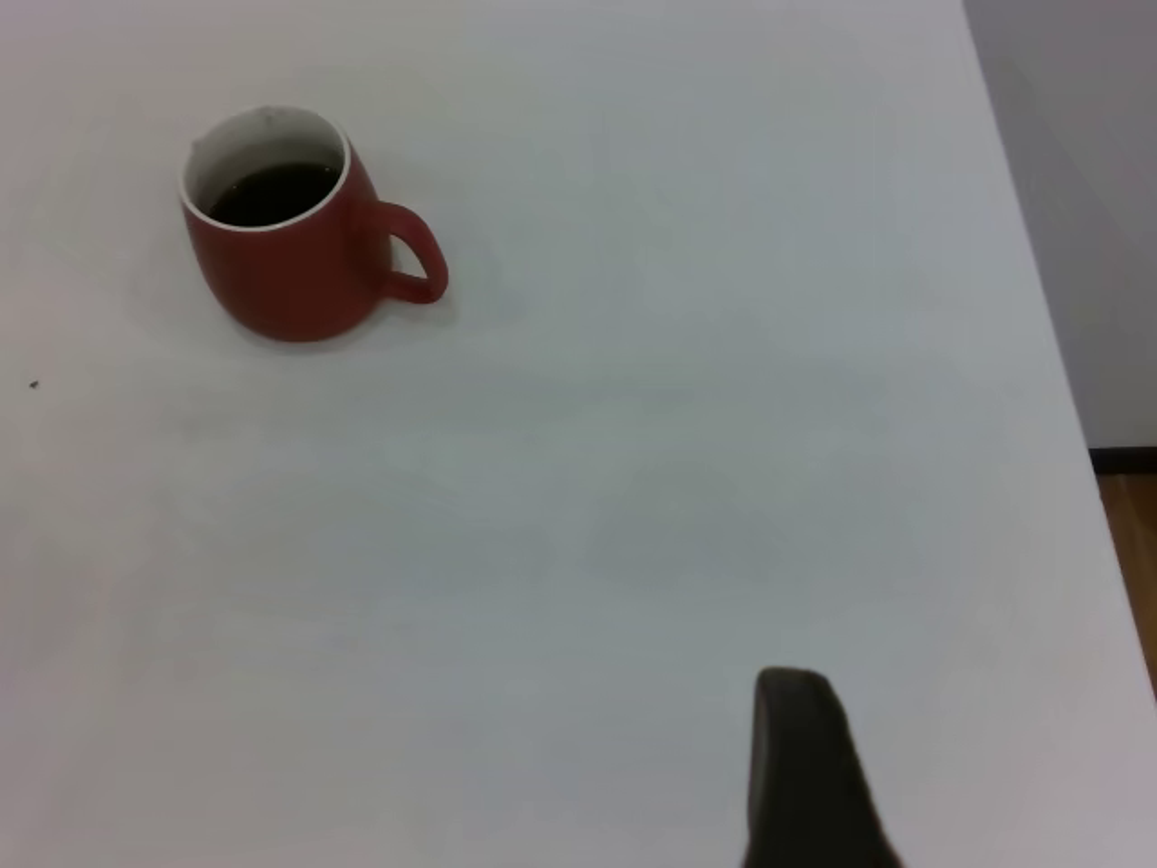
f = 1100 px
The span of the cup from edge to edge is 4 inches.
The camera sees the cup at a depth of 21 inches.
